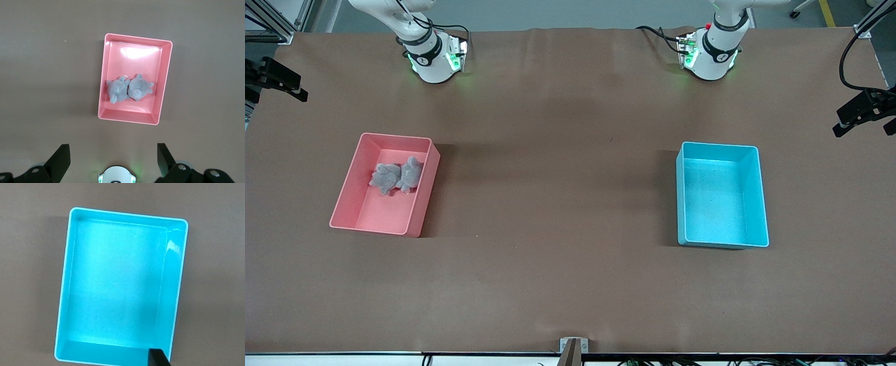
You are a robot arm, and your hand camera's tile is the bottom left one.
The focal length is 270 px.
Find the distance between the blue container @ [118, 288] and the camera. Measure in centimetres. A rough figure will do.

66 centimetres.

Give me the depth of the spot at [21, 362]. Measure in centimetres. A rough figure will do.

65 centimetres.

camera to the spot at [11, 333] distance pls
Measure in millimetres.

636 millimetres.

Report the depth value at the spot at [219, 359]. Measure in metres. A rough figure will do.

0.71 metres.

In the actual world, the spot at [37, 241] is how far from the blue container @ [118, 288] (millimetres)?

224 millimetres.

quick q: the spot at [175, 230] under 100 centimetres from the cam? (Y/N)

Y.

